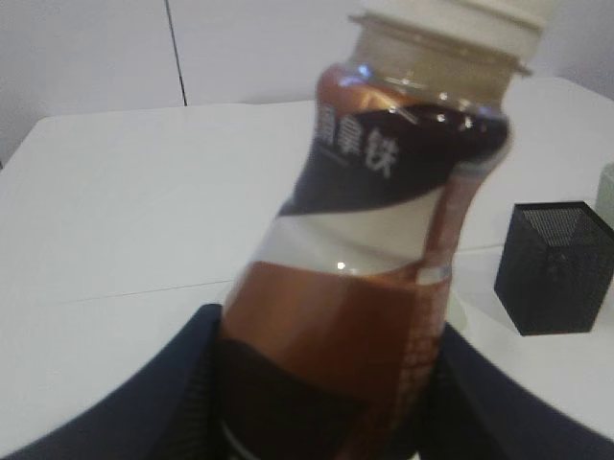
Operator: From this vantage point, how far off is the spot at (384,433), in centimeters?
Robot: Approximately 9.0 cm
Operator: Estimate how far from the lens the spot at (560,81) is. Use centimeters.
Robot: Approximately 115.3 cm
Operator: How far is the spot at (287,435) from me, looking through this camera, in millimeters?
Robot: Approximately 88 mm
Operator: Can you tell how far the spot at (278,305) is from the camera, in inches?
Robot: Approximately 3.5 in
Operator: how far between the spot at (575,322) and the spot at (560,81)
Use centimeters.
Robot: Approximately 88.3 cm
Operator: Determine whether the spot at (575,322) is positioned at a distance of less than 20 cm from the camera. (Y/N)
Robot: N
